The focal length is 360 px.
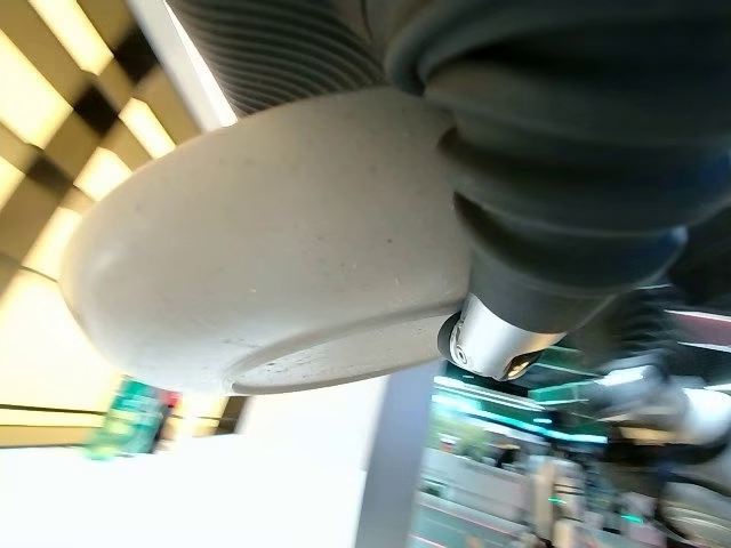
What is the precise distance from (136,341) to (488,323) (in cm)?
12.4

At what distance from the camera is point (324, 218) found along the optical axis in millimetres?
99

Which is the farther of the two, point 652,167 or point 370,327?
point 370,327

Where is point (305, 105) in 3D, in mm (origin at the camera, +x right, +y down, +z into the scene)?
(-17, -47, 89)

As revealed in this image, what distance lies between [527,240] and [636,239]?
0.02m

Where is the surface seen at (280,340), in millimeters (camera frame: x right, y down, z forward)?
(-32, 16, 121)

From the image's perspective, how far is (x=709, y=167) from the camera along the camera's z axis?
0.222 feet

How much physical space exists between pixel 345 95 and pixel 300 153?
0.060ft

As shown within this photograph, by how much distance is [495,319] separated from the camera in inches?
4.50

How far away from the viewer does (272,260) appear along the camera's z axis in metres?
0.11

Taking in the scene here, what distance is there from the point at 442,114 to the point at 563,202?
3.6 cm

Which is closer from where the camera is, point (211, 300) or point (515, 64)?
point (515, 64)

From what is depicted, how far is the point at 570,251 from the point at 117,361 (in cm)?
16.5

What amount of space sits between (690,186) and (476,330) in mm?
70

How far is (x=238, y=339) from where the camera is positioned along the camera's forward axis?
0.407 feet

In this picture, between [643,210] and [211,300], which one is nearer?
[643,210]

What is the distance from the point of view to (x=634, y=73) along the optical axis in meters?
0.06

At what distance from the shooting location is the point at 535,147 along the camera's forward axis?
68 millimetres

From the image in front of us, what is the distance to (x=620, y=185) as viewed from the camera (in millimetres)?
70

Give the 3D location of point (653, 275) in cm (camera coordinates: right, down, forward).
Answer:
(6.8, -0.5, 8.7)

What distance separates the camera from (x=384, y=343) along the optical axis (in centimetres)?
18.1
